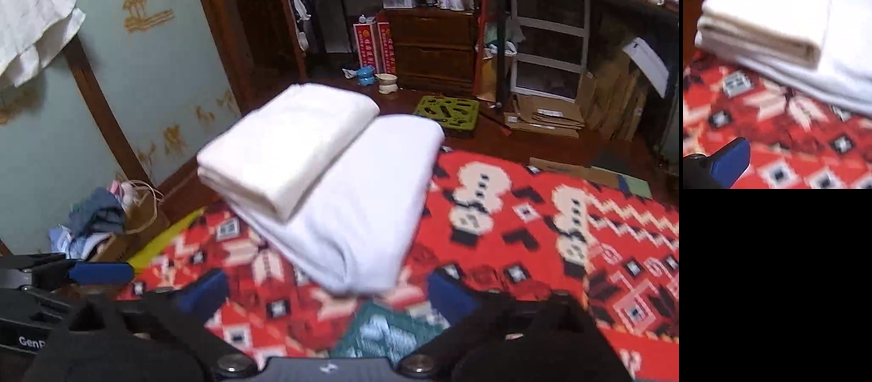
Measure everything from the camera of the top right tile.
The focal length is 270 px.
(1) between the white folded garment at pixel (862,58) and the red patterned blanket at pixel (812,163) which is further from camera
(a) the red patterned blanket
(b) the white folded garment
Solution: b
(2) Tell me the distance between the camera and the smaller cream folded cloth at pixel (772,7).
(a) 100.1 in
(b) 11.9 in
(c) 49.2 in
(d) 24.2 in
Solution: b
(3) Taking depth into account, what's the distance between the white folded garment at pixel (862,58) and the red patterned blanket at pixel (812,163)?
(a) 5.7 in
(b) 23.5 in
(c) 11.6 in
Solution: a
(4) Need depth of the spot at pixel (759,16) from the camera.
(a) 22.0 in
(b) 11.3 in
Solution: b
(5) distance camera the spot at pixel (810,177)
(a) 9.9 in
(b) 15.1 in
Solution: a
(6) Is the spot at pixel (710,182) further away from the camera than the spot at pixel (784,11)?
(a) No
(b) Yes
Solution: a
